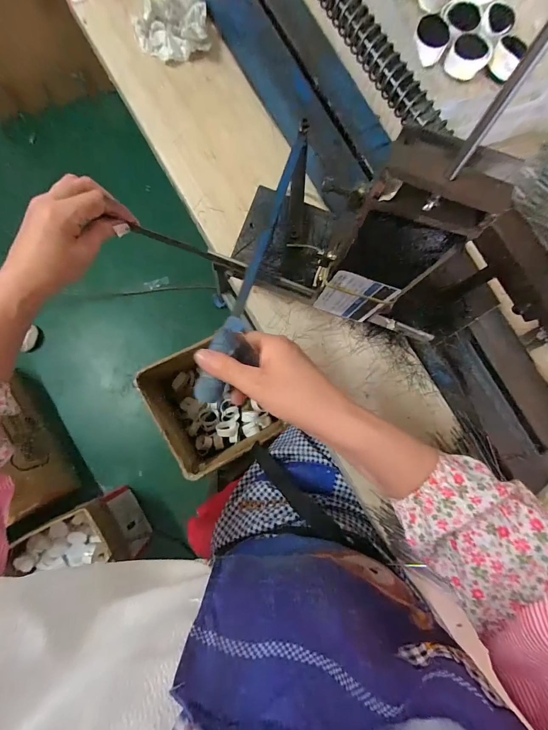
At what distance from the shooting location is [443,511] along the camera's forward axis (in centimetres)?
23.0

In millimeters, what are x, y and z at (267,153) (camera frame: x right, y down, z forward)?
(-9, -280, 440)

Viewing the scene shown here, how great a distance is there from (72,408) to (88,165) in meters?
0.904

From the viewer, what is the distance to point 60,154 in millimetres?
1181

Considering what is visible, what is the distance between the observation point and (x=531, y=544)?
22.0 cm

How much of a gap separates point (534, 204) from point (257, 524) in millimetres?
596

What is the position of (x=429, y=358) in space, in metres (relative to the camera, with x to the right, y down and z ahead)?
(0.194, -0.008, 0.415)

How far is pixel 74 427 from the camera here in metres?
1.028

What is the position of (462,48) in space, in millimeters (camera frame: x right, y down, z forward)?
(264, -444, 465)

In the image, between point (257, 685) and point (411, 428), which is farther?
point (411, 428)

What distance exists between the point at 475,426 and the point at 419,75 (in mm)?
509

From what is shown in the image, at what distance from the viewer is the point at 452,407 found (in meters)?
0.421

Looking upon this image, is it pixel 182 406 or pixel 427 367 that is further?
pixel 182 406

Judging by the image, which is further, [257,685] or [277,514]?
[277,514]

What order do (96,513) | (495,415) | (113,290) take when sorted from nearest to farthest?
(495,415), (96,513), (113,290)

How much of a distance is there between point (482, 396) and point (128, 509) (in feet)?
2.986

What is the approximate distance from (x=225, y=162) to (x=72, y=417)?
914mm

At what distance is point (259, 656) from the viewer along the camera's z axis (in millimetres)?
183

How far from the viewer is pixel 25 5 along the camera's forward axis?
90.7 centimetres

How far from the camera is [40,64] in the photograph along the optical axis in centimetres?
101.4

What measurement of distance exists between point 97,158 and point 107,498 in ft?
3.939

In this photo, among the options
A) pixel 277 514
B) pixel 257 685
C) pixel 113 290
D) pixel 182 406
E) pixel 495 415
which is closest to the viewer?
pixel 257 685

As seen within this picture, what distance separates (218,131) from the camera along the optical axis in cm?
44.4
